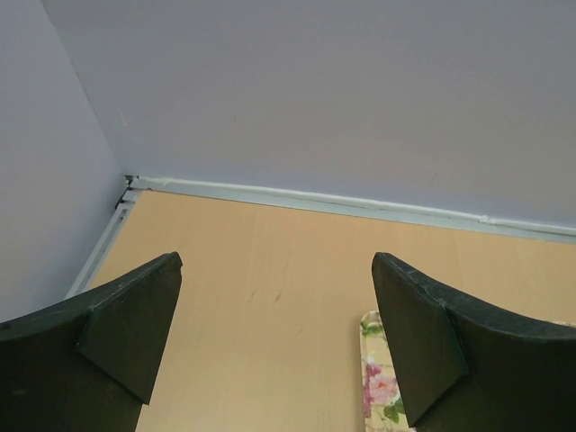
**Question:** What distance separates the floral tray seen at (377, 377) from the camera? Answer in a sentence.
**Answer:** The distance from the camera to the floral tray seen at (377, 377) is 40.5 centimeters.

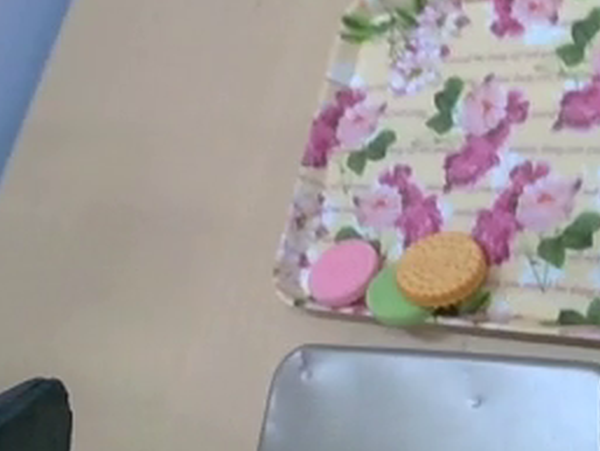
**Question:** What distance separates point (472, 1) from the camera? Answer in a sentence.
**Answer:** The distance from the camera to point (472, 1) is 55.5 centimeters.

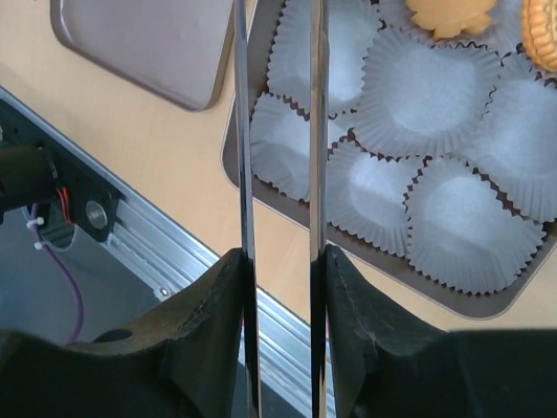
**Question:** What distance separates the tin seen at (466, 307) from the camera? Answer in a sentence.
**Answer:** The distance from the camera to the tin seen at (466, 307) is 21.5 centimeters.

